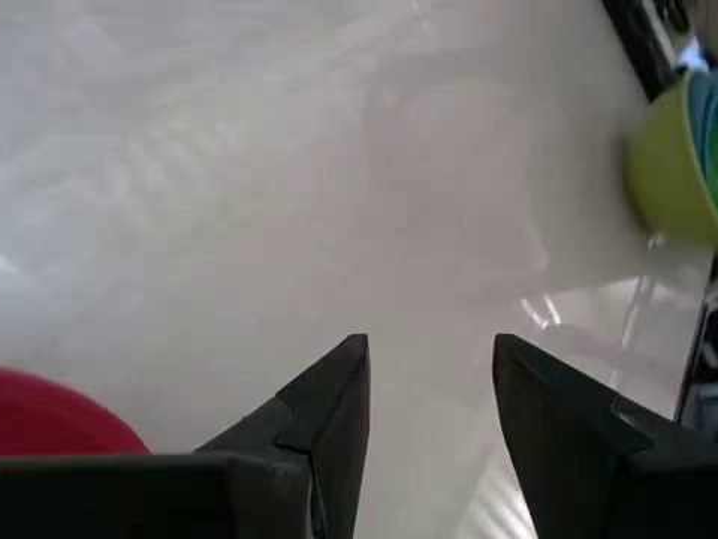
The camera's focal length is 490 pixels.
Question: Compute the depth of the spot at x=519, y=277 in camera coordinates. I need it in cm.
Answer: Approximately 34.5 cm.

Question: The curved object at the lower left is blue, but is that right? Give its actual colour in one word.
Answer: Red

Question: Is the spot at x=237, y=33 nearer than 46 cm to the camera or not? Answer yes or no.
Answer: Yes.

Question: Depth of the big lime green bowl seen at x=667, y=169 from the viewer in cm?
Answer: Approximately 40.7 cm.

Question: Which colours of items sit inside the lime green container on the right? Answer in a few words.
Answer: blue and green

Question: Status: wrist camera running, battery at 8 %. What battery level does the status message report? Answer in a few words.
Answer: 8 %

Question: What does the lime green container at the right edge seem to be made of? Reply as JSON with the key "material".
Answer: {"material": "plastic"}

